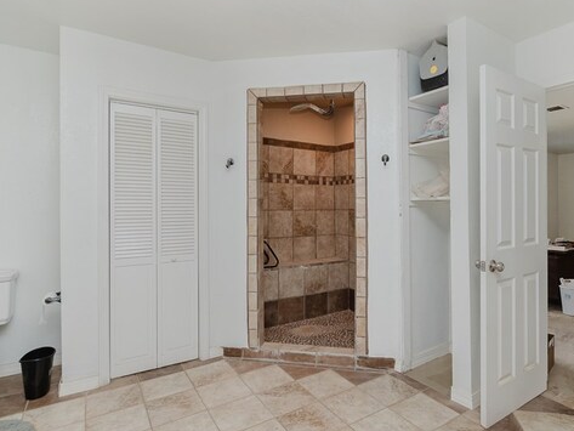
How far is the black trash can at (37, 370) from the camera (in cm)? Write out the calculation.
Endpoints: (37, 347), (37, 399)
Physical size ~ 33.0 cm
Size in pixels = 399 - 347 = 52 px
Focal length ~ 360 px
Depth = focal length * physical size / size in pixels = 360 * 33.0 / 52 = 228.5 cm
